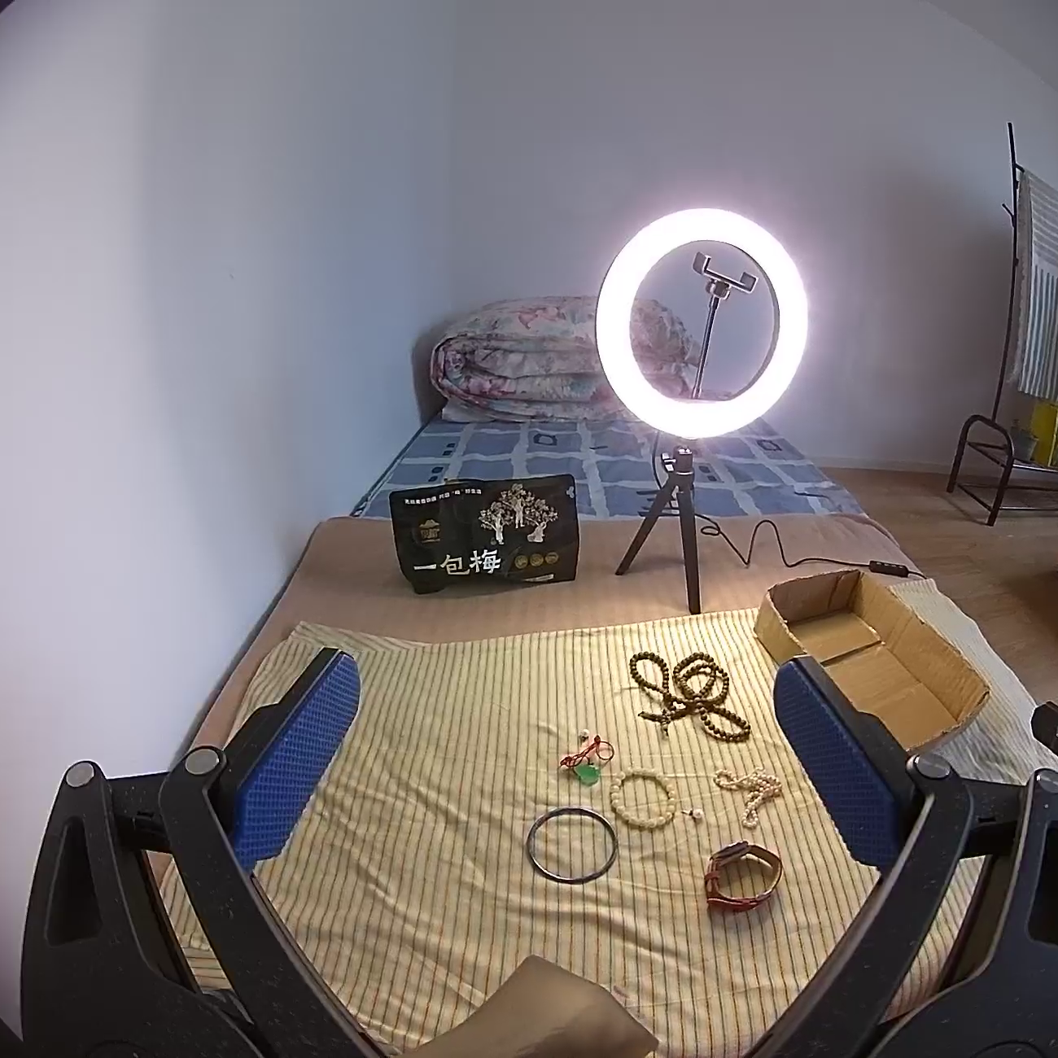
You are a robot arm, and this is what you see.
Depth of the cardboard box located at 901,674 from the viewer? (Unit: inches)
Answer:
Around 18.4 in.
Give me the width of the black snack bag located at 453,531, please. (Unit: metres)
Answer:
I'd put it at 0.122 m.
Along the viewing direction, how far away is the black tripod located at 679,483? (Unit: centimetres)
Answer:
Maybe 59.5 cm.
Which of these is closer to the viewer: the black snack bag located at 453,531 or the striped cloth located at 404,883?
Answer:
The striped cloth, I think.
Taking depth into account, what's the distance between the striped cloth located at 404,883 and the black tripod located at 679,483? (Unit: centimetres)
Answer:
51.2 cm
